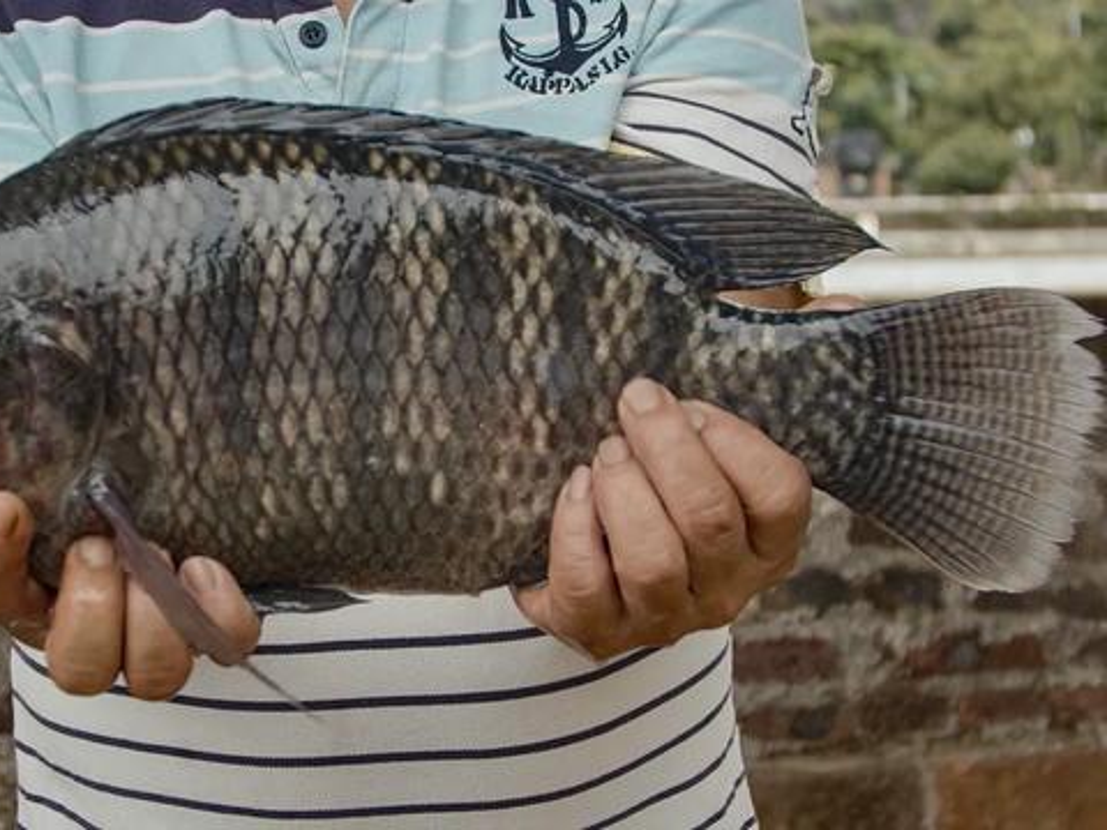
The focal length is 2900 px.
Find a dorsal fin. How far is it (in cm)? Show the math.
Location: (612, 183)
Edge pixels: (72, 141), (875, 245)
Apparent size = √((875 - 72)² + (245 - 141)²) = 810 px
True size ≈ 24.3 cm
Depth = focal length × true size / apparent size = 2900 × 24.3 / 810 = 87.0 cm
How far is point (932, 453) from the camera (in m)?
0.865
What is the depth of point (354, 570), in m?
0.854
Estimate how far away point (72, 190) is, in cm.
85.4
